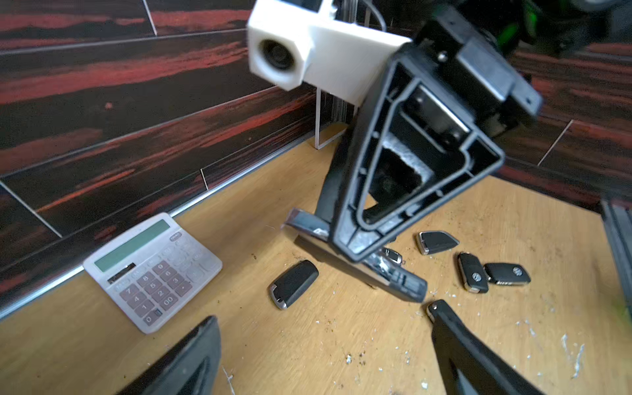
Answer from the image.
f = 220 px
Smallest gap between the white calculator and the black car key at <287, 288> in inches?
around 3.4 inches
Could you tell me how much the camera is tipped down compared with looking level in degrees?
around 42 deg
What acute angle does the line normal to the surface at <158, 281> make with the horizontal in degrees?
around 84 deg
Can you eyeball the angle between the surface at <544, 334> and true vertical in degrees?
around 90 deg
